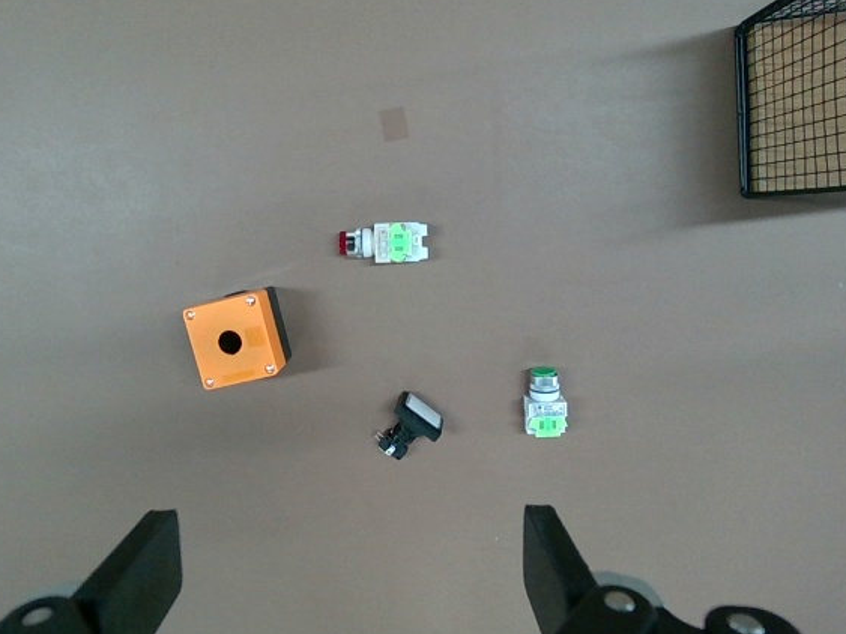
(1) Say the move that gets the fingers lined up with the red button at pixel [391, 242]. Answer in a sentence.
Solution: Lining the jaws up with the red button at pixel [391, 242] requires a translation of 0.9 centimetres to the right and 8.0 centimetres up.
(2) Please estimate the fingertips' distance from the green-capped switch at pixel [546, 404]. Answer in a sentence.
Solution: The distance from the fingertips to the green-capped switch at pixel [546, 404] is 42.2 centimetres.
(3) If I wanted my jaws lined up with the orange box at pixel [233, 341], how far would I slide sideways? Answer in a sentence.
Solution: Measured left/right from the fingertips, the orange box at pixel [233, 341] sits 13.5 centimetres to the left.
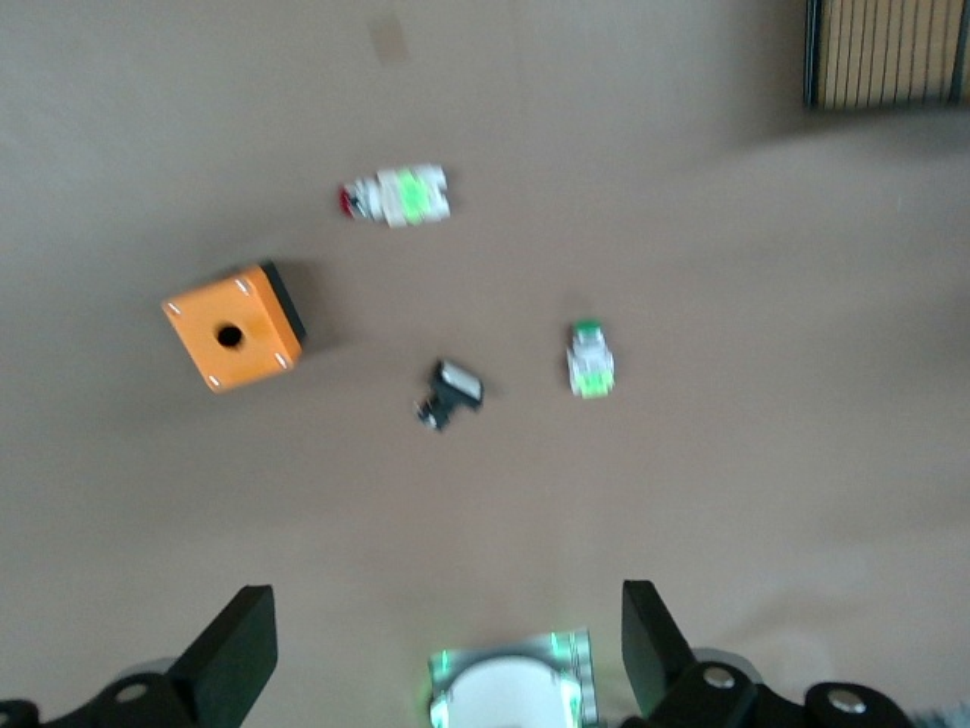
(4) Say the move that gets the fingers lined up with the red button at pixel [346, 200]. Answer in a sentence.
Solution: Lining the jaws up with the red button at pixel [346, 200] requires a translation of 10.4 centimetres to the left and 17.0 centimetres up.
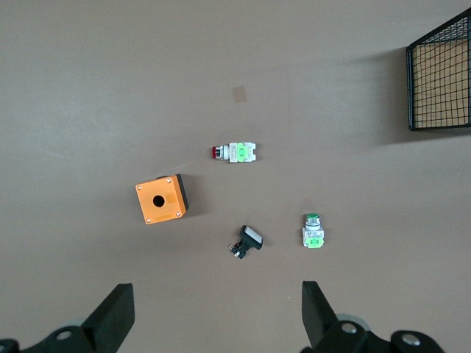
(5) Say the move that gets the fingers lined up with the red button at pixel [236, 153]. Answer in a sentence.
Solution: Lining the jaws up with the red button at pixel [236, 153] requires a translation of 0.7 centimetres to the right and 7.9 centimetres up.
